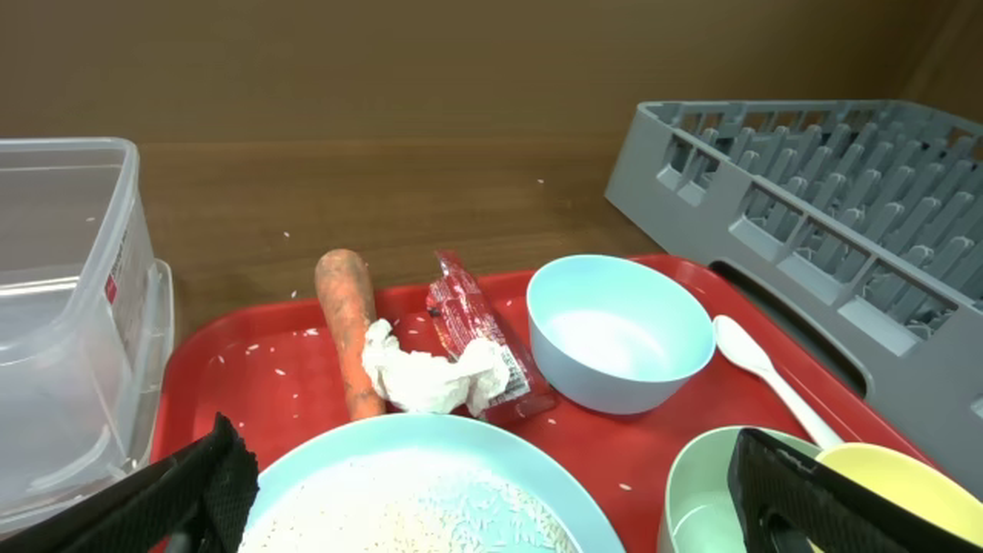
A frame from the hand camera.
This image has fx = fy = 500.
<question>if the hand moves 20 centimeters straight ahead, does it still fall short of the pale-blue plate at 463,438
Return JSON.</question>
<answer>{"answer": false}</answer>
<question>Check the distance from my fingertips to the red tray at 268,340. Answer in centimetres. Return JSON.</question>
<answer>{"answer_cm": 26.4}</answer>
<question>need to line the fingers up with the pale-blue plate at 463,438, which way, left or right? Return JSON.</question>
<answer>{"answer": "left"}</answer>
